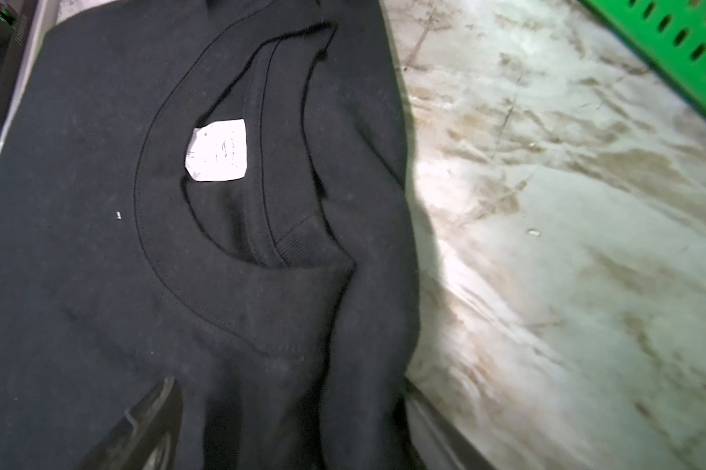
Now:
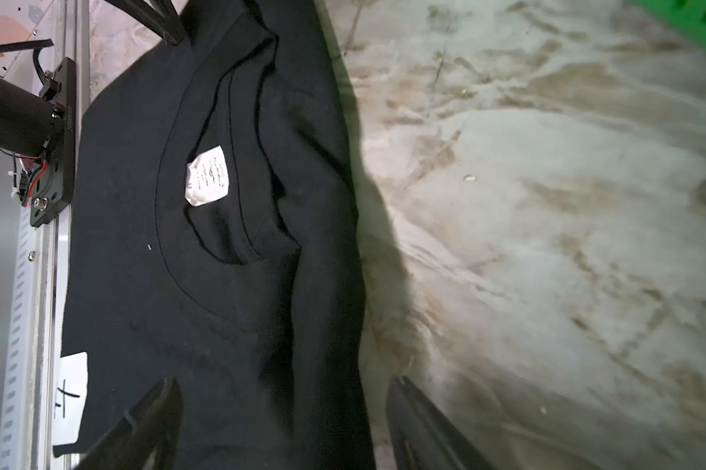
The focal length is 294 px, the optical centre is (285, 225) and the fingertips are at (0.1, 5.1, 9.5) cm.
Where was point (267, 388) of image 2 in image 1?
[293, 433]
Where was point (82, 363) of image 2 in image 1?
out of view
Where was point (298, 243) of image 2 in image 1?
[353, 258]
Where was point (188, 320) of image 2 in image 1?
[163, 321]
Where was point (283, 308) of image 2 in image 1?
[326, 335]
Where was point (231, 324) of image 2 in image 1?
[231, 338]
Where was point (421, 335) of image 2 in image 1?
[467, 393]
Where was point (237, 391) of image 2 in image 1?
[225, 429]
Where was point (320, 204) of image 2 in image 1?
[385, 220]
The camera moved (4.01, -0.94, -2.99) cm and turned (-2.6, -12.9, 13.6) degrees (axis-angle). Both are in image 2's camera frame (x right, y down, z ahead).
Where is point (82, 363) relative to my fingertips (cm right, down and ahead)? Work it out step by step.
Same point in image 1: out of view, so can't triangulate
Depth ≈ 20.1 cm
Right of the camera ≈ -13.9 cm
Down from the camera ≈ 8.8 cm
From the fingertips = (right, down, depth) - fingertips = (-13.9, 8.8, 20.1) - (0.1, 5.1, 9.5) = (-14.0, 3.7, 10.6) cm
Would closing now pinch that exact spot? no
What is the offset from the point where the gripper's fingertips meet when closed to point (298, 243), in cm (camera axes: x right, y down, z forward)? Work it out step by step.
Same point in image 1: (353, 258)
Lens distortion: small
Corrected for the turn = (353, 258) rotated by (2.6, 12.9, -13.6) degrees = (432, 220)
Disparity in x = 432 - 298 = 134 px
Pixels from centre = 432 - 285 = 147 px
Depth = (focal length * move right - pixels from centre * move ahead) / disparity = (294 * 4.01 - 147 * (-2.99)) / 134 = (1178.94 - (-439.53)) / 134 = 1618.47 / 134 = 12.1 cm
Right of the camera = (x - centre x) * depth / focal length = (298 - 285) * 12.1 / 294 = 0.5 cm
Down from the camera = (y - centre y) * depth / focal length = (243 - 225) * 12.1 / 294 = 0.7 cm
From the fingertips = (right, down, depth) - fingertips = (0.5, 0.7, 12.1) - (0.1, 5.1, 9.5) = (0.4, -4.4, 2.6) cm
Would closing now pinch that exact spot? no
